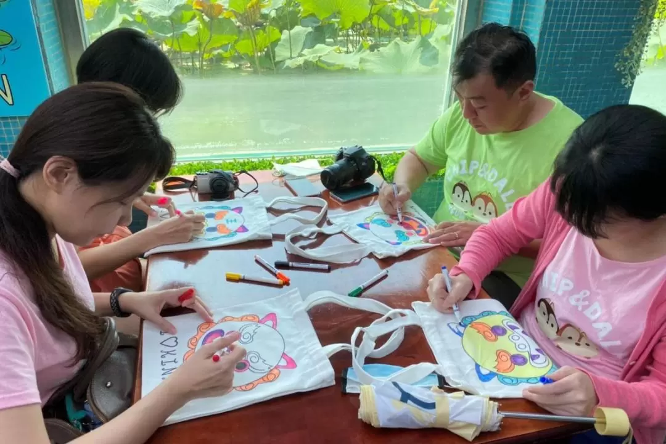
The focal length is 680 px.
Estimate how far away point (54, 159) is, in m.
1.140
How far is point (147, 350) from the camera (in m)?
1.269
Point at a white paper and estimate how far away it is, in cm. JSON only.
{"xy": [299, 168], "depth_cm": 213.9}
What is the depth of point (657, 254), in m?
1.324
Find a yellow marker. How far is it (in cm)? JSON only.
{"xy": [253, 279], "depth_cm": 147.7}
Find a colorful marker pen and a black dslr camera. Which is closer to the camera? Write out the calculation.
Colorful marker pen: at (449, 291), depth ≈ 141.7 cm
Black dslr camera: at (348, 168), depth ≈ 193.5 cm
Comparison: 141.7 < 193.5
Closer: colorful marker pen
